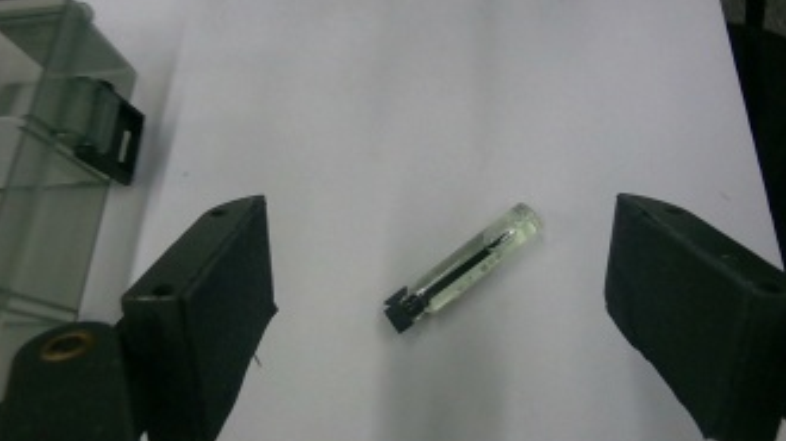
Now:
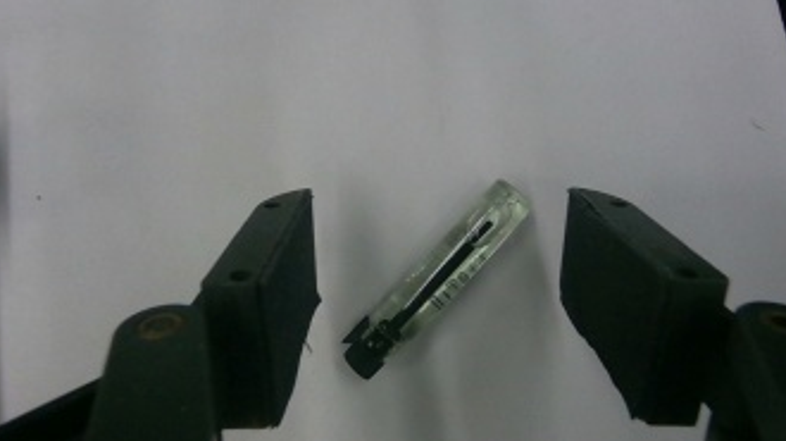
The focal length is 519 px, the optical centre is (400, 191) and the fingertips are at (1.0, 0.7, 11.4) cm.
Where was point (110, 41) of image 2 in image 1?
[259, 79]
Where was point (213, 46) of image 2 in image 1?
[329, 90]
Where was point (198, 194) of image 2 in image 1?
[298, 186]
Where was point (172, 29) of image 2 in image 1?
[303, 77]
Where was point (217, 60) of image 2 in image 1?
[330, 99]
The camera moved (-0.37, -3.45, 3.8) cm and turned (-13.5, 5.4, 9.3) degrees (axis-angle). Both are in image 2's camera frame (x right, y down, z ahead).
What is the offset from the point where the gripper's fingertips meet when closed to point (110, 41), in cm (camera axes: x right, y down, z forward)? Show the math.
Match in image 1: (259, 79)
Lens distortion: small
With the camera's turn undone = (259, 79) rotated by (13.5, -5.4, -9.3) degrees = (162, -32)
Disparity in y = -32 − 41 = -73 px
Pixels from centre = -32 − 191 = -223 px
Depth = (focal length × move down − pixels from centre × move ahead) / disparity = (519 × (-3.45) − (-223) × 3.8) / (-73) = (-1790.55 − (-847.4)) / (-73) = -943.15 / (-73) = 12.9 cm
Right of the camera = (x − centre x) × depth / focal length = (110 − 400) × 12.9 / 519 = -7.2 cm
Down from the camera = (y − centre y) × depth / focal length = (41 − 191) × 12.9 / 519 = -3.7 cm
Offset = (right, down, depth) − fingertips = (-7.2, -3.7, 12.9) − (1.0, 0.7, 11.4) = (-8.2, -4.4, 1.5) cm
Between the fingers? no
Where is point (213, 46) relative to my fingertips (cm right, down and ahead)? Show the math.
Match in image 1: (329, 90)
Lens distortion: small
With the camera's turn undone = (329, 90) rotated by (13.5, -5.4, -9.3) degrees = (243, -30)
Disparity in y = -30 − 46 = -76 px
Pixels from centre = -30 − 191 = -221 px
Depth = (focal length × move down − pixels from centre × move ahead) / disparity = (519 × (-3.45) − (-221) × 3.8) / (-76) = (-1790.55 − (-839.8)) / (-76) = -950.75 / (-76) = 12.5 cm
Right of the camera = (x − centre x) × depth / focal length = (213 − 400) × 12.5 / 519 = -4.5 cm
Down from the camera = (y − centre y) × depth / focal length = (46 − 191) × 12.5 / 519 = -3.5 cm
Offset = (right, down, depth) − fingertips = (-4.5, -3.5, 12.5) − (1.0, 0.7, 11.4) = (-5.5, -4.2, 1.1) cm
Between the fingers? no
